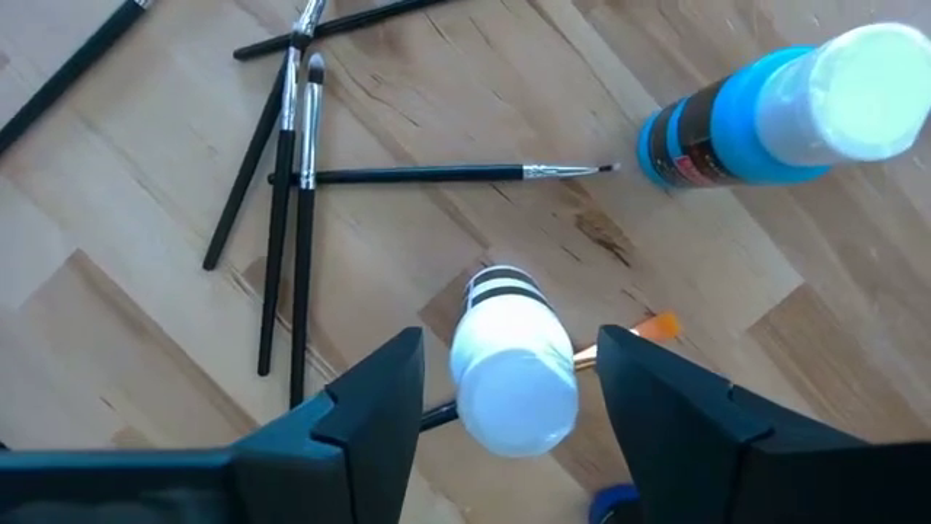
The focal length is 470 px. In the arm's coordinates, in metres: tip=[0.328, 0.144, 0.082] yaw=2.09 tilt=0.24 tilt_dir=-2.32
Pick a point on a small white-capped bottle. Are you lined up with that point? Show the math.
Small white-capped bottle: pixel (506, 370)
Going straight down, the gripper lands at: (520, 341)
Error right in the image ≈ -0.002 m
Error up in the image ≈ -0.004 m
Image right, in the arm's axes = (cos(yaw), sin(yaw)) = (cos(2.09), sin(2.09)) = (-0.496, 0.868)
Image up, in the arm's axes = (-sin(yaw), cos(yaw)) = (-0.868, -0.496)
Move = error right × image right + error up × image up = -0.002 × (-0.496, 0.868) + (-0.004) × (-0.868, -0.496) = (0.004, 0.000) m
Target = tip + move = (0.328, 0.144) + (0.004, 0.000) = (0.332, 0.144) m
Distance to move = √(0.004² + 0.000²) = 0.004 m
Lined up (within 0.02 m)? 0.004 < 0.02, so yes
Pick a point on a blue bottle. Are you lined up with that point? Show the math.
Blue bottle: pixel (728, 131)
Going straight down, the gripper lands at: (520, 341)
Error right in the image ≈ 0.056 m
Error up in the image ≈ 0.051 m
Image right, in the arm's axes = (cos(yaw), sin(yaw)) = (cos(2.09), sin(2.09)) = (-0.496, 0.868)
Image up, in the arm's axes = (-sin(yaw), cos(yaw)) = (-0.868, -0.496)
Move = error right × image right + error up × image up = 0.056 × (-0.496, 0.868) + 0.051 × (-0.868, -0.496) = (-0.072, 0.023) m
Target = tip + move = (0.328, 0.144) + (-0.072, 0.023) = (0.256, 0.167) m
Distance to move = √((-0.072)² + 0.023²) = 0.076 m
Lined up (within 0.02 m)? 0.076 ≥ 0.02, so no
